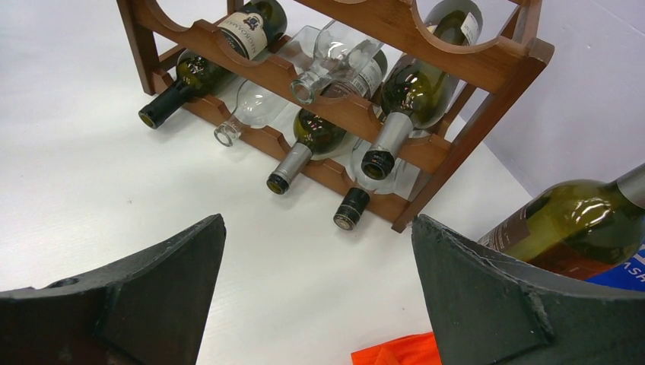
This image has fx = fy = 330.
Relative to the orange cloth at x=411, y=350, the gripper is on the left.
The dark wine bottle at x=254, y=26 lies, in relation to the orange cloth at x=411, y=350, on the left side of it in the image.
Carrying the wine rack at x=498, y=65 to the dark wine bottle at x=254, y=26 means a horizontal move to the left in the frame.
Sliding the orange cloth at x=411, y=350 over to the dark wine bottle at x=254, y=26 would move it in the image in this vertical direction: up.
